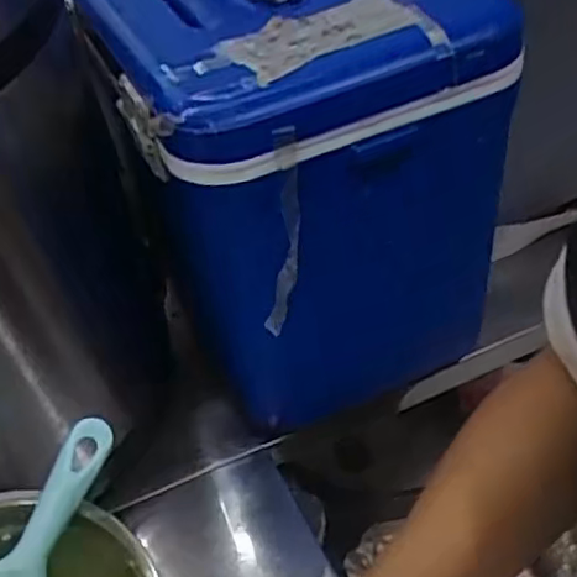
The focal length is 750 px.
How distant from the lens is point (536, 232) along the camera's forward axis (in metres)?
0.712

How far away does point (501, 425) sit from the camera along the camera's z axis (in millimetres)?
358

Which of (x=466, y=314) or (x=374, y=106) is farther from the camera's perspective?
(x=466, y=314)

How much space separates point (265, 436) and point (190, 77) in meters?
0.281

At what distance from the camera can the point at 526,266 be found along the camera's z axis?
72.1cm

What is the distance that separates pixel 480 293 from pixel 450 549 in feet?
0.931

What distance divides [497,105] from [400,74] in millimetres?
71

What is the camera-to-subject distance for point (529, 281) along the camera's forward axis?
0.724 metres

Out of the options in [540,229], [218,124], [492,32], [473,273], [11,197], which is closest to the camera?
[218,124]

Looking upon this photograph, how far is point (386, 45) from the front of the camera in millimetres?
422

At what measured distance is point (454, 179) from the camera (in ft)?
1.549

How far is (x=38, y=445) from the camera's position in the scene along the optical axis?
50.1cm

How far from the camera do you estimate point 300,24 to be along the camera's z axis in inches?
17.43

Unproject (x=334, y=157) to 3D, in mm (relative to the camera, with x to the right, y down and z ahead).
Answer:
(25, -70, 417)

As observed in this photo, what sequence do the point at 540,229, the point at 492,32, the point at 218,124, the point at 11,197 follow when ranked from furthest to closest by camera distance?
the point at 540,229
the point at 11,197
the point at 492,32
the point at 218,124

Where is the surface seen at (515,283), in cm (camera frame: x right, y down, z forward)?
(22.0, -0.3, 72.2)

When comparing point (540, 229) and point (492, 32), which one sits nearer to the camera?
point (492, 32)

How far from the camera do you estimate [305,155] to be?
16.14 inches

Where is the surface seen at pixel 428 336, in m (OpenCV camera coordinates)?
(0.107, 0.038, 0.568)

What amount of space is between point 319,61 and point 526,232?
14.41 inches

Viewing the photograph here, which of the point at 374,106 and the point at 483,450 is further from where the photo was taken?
the point at 374,106

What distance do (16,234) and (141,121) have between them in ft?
0.457

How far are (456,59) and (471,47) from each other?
1.2 cm
